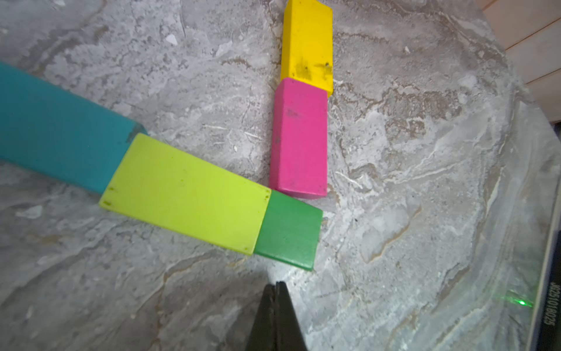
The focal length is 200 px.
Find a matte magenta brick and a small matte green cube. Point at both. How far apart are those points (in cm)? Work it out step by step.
Matte magenta brick: pixel (298, 139), depth ≈ 10.2 cm
Small matte green cube: pixel (288, 236), depth ≈ 9.1 cm
Difference in the image plane ≈ 4.4 cm
Depth difference = 10.2 - 9.1 = 1.1 cm
Total distance = √(difference in the image plane² + depth difference²) = √(4.4² + 1.1²) = 4.5 cm
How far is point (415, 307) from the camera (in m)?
0.129
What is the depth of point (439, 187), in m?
0.160
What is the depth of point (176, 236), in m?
0.088
